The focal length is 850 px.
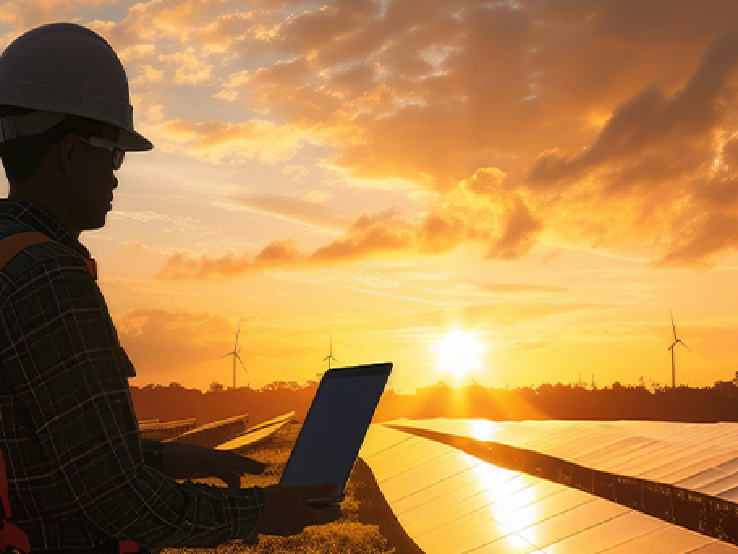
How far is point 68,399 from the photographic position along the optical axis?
2.35 meters

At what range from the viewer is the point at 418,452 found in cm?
3388

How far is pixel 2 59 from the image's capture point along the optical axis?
2.89m

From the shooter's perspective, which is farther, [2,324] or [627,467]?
[627,467]

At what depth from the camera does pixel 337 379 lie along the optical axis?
321 centimetres

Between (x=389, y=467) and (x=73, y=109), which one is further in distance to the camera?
(x=389, y=467)

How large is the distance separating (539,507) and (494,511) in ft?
4.78

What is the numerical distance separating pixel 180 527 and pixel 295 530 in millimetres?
399

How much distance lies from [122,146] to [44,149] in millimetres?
263

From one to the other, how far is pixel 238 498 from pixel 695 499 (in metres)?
35.1

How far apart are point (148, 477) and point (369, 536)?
23.5 m

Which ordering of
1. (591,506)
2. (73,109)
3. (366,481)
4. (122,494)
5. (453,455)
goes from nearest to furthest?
(122,494) → (73,109) → (591,506) → (453,455) → (366,481)

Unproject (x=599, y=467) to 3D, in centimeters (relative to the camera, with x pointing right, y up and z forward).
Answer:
(857, -712, 3186)

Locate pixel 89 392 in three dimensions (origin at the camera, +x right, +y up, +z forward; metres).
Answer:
(-0.80, -0.33, 2.36)

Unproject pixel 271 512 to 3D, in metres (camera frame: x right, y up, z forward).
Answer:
(-0.31, -0.75, 2.64)

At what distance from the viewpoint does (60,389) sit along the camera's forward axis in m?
2.35

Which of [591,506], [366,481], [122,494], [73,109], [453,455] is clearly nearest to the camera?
[122,494]

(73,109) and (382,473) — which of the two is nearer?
(73,109)

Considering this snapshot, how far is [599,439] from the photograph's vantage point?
1558 inches

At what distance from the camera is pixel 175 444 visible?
3.21 m

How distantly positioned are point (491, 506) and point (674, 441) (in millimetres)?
17713

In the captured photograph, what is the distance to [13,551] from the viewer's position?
243cm

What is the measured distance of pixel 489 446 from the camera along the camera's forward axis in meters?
48.3
